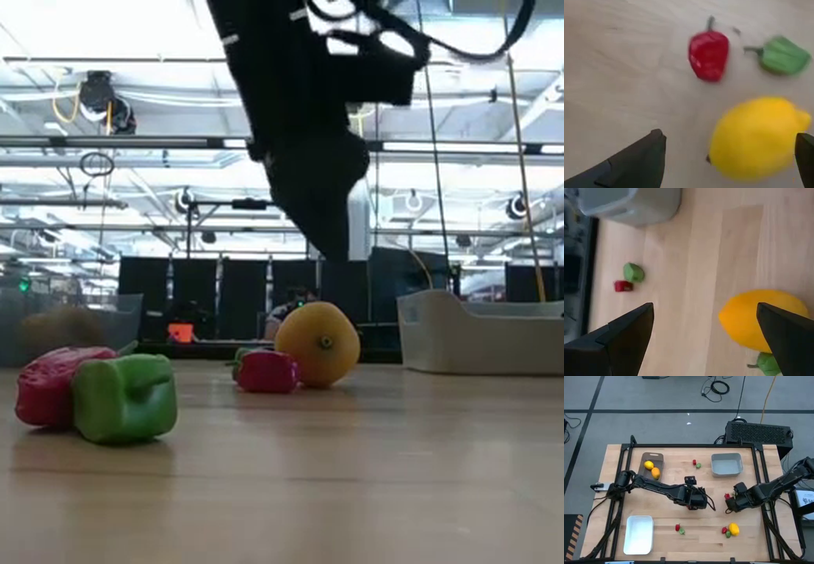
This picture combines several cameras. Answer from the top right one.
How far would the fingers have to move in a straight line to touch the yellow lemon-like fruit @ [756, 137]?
3.9 cm

